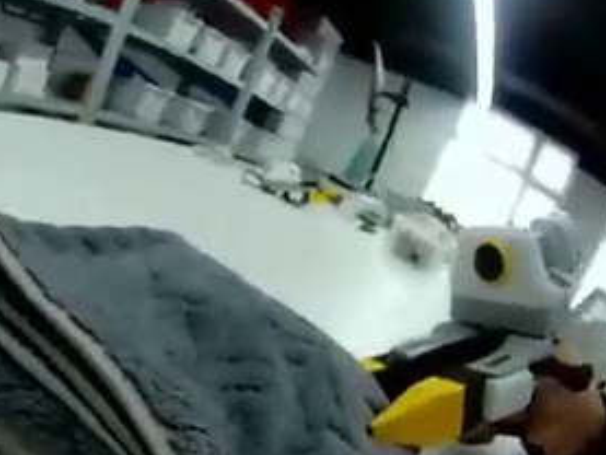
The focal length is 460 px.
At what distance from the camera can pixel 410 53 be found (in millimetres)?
5457

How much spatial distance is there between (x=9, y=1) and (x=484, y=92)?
472.9cm

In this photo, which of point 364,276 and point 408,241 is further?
point 408,241

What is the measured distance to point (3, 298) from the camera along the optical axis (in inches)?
4.55

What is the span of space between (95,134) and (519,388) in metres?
1.050

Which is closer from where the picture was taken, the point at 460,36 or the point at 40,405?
the point at 40,405

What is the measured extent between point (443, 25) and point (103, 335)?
508.2 cm

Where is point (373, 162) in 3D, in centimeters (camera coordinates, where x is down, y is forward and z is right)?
(-33.0, 232.5, 36.0)

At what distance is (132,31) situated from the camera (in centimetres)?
245.2

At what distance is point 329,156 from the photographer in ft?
19.814

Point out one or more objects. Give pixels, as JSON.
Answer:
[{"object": "folded grey towel", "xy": [162, 359]}]

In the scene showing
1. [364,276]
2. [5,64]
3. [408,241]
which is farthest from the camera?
[5,64]

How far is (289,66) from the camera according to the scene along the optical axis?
489.1 cm

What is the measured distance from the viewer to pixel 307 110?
17.311 feet

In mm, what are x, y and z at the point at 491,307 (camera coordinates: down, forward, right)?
(43, 275, 121)

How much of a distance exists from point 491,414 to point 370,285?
0.487 meters

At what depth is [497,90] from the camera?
5655mm

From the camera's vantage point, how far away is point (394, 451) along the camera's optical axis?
18.4 centimetres
